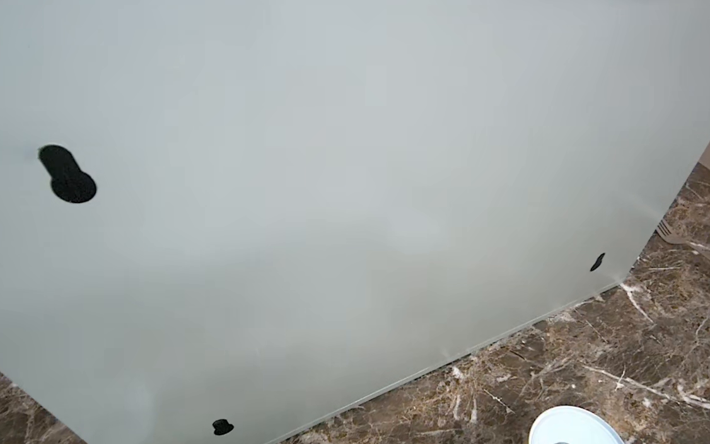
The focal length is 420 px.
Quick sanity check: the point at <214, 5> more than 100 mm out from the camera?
yes
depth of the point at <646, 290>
about 468 mm
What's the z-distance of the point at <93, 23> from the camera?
about 151 mm
